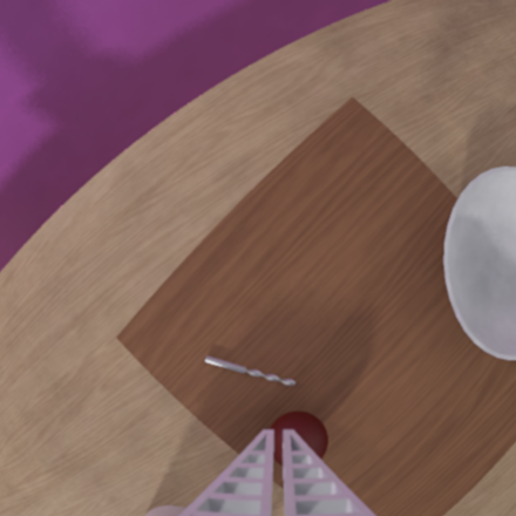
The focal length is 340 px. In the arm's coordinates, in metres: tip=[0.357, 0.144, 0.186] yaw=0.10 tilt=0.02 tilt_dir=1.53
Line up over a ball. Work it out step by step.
Ball: pixel (304, 428)
Where the gripper would land: (278, 378)
Error right in the picture ≈ 0.018 m
Error up in the picture ≈ -0.025 m
Picture right, in the arm's axes = (cos(yaw), sin(yaw)) = (cos(0.10), sin(0.10)) = (0.995, 0.100)
Picture up, in the arm's axes = (-sin(yaw), cos(yaw)) = (-0.100, 0.995)
Move = error right × picture right + error up × picture up = 0.018 × (0.995, 0.100) + (-0.025) × (-0.100, 0.995) = (0.020, -0.023) m
Goal = tip + move = (0.357, 0.144) + (0.020, -0.023) = (0.377, 0.121) m
Length of the move = √(0.020² + (-0.023)²) = 0.030 m
Already lined up (within 0.02 m)? 0.030 ≥ 0.02, so no
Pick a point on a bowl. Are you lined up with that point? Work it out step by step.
Bowl: pixel (511, 263)
Where the gripper would land: (278, 378)
Error right in the picture ≈ 0.193 m
Error up in the picture ≈ 0.086 m
Picture right, in the arm's axes = (cos(yaw), sin(yaw)) = (cos(0.10), sin(0.10)) = (0.995, 0.100)
Picture up, in the arm's axes = (-sin(yaw), cos(yaw)) = (-0.100, 0.995)
Move = error right × picture right + error up × picture up = 0.193 × (0.995, 0.100) + 0.086 × (-0.100, 0.995) = (0.183, 0.105) m
Goal = tip + move = (0.357, 0.144) + (0.183, 0.105) = (0.540, 0.249) m
Length of the move = √(0.183² + 0.105²) = 0.211 m
Lined up (within 0.02 m)? 0.211 ≥ 0.02, so no
